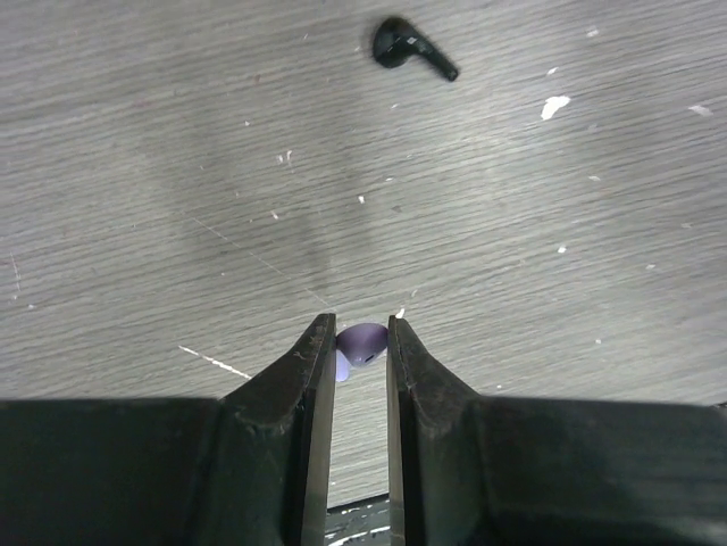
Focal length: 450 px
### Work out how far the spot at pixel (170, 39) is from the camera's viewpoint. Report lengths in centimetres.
It's roughly 14.5 centimetres from the lens.

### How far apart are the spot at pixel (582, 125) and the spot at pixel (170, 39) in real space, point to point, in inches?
Estimated: 6.1 inches.

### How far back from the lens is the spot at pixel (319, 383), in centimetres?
I'd say 9.0 centimetres.

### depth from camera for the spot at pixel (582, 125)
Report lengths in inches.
The depth is 6.9 inches.

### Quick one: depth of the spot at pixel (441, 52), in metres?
The depth is 0.151 metres.

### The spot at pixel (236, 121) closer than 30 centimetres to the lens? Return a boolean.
true

